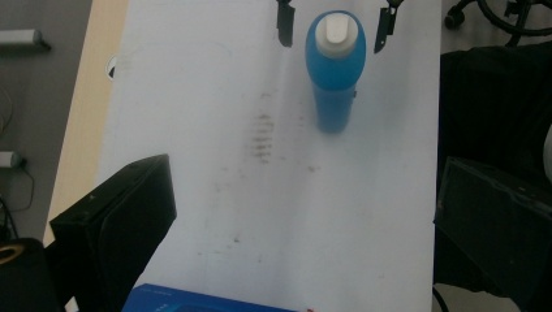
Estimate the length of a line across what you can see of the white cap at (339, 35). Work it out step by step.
Actual size ≈ 3.2 cm
Endpoints: (315, 35), (357, 35)
Apparent size = 357 - 315 = 42 px
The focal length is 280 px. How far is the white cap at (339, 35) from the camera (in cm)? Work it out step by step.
Distance = focal length * actual size / apparent size = 280 * 3.2 / 42 = 21.3 cm
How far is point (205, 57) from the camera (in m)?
0.447
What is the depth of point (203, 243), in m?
0.403
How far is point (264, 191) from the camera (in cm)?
40.0
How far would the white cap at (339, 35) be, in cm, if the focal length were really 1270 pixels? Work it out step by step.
Distance = focal length * actual size / apparent size = 1270 * 3.2 / 42 = 96.8 cm
